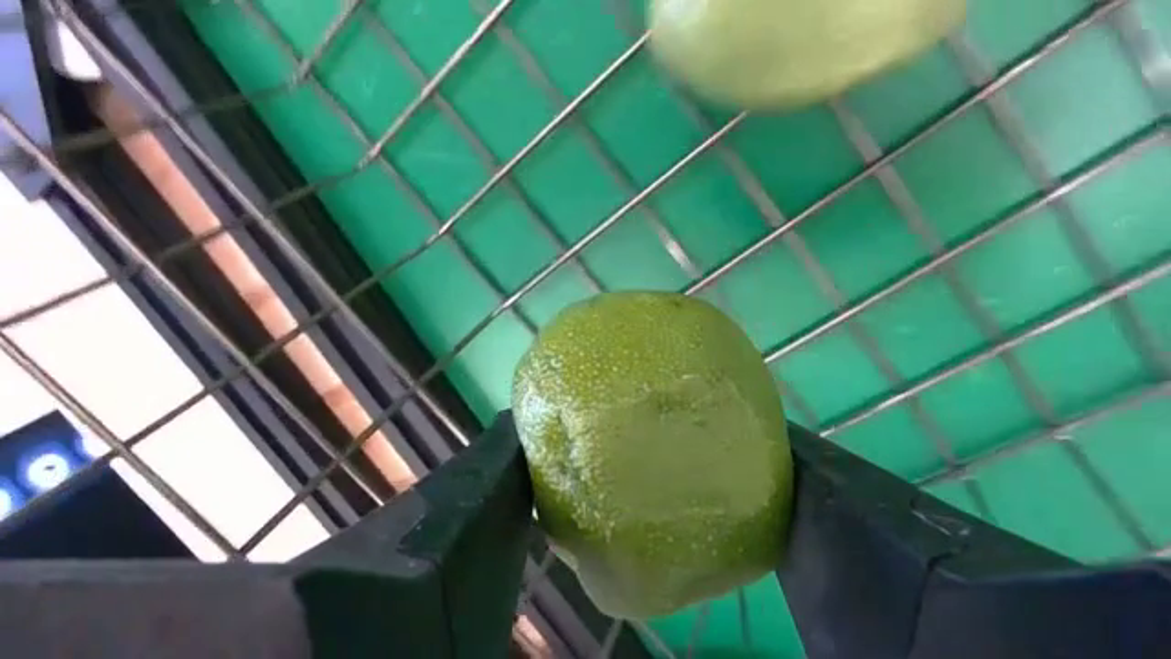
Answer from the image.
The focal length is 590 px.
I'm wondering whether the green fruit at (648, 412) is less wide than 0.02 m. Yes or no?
no

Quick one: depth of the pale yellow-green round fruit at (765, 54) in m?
Approximately 0.101 m.

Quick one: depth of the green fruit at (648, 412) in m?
I'd say 0.082 m.

